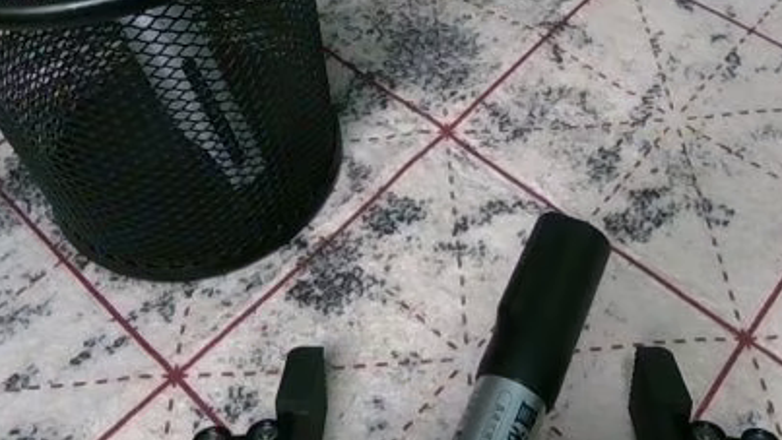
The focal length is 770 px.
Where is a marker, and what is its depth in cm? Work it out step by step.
Location: (540, 314)
Endpoints: (480, 367), (558, 396)
Size in pixels = √((558 - 480)² + (396 - 367)²) = 83 px
True size ≈ 1.9 cm
Distance from the camera = focal length · true size / size in pixels = 770 · 1.9 / 83 = 17.6 cm
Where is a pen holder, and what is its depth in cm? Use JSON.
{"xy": [162, 101], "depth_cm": 15.2}
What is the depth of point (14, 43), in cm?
13.2
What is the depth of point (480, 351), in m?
0.19
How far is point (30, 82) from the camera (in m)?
0.14
